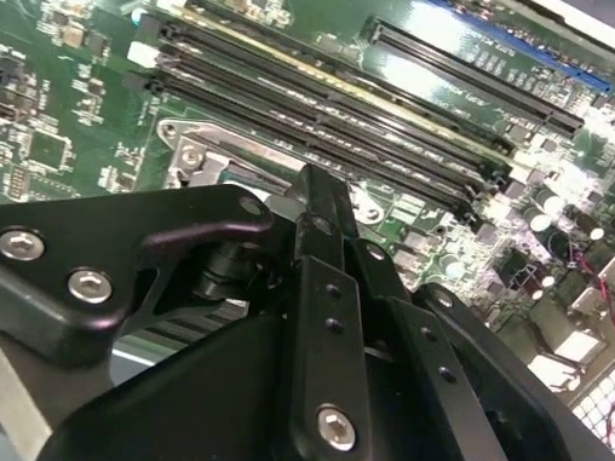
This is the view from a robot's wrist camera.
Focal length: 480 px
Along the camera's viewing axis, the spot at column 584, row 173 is 209 mm out.
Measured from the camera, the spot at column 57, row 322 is 63 mm away.
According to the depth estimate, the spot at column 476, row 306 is 241 mm from the camera.
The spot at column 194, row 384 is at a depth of 68 mm.
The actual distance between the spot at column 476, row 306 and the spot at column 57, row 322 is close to 215 mm.
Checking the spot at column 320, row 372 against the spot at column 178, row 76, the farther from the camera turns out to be the spot at column 178, row 76.
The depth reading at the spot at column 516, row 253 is 226 mm.
